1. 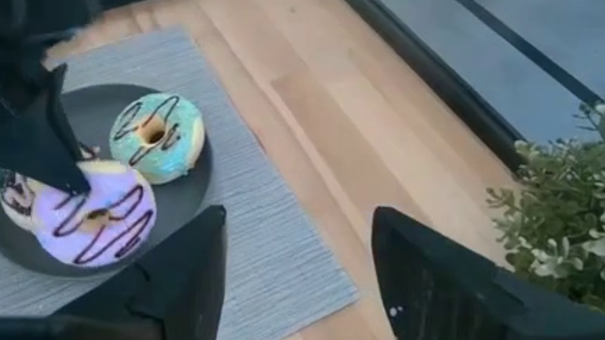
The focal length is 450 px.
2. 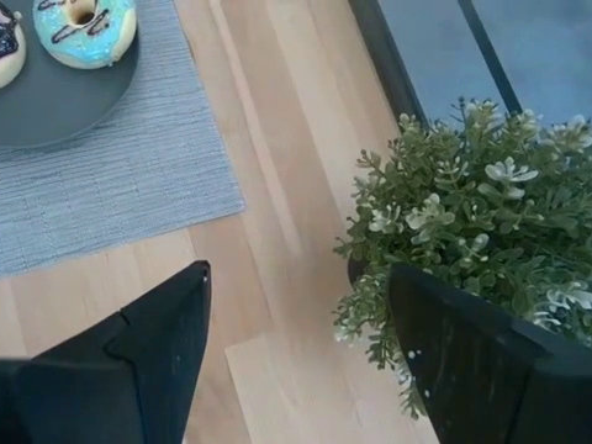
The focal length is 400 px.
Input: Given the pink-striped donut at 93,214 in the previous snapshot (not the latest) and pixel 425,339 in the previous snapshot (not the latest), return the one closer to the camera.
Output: Pixel 425,339 in the previous snapshot (not the latest)
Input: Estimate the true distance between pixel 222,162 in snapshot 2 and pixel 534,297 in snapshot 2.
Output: 260 mm
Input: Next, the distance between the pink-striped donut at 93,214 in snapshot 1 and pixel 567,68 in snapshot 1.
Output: 1810 mm
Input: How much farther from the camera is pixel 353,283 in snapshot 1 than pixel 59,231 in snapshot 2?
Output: 53 mm
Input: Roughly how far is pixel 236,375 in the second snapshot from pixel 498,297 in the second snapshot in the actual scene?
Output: 210 mm
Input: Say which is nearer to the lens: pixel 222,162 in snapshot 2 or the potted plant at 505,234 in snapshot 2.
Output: The potted plant at 505,234 in snapshot 2
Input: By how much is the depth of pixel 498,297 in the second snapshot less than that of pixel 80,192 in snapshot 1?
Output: 96 mm
